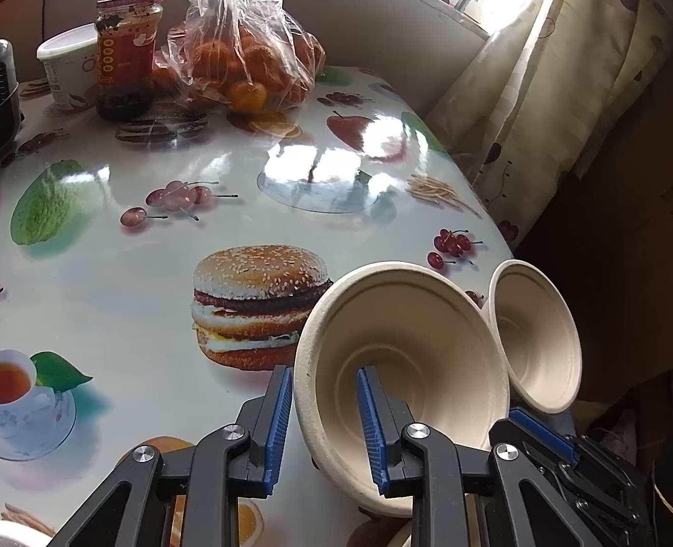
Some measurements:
the spot at (395,433) or the spot at (332,367) in front ... The spot at (395,433).
dist the spot at (332,367) to the spot at (158,185) ... 0.181 meters.
the spot at (356,123) distance from the spot at (395,433) ... 0.349 meters.
the spot at (551,353) or the spot at (158,185) nearer camera ... The spot at (158,185).
the spot at (519,166) distance to camera ... 0.418 meters.
measured depth of the spot at (318,73) ... 0.373 meters.
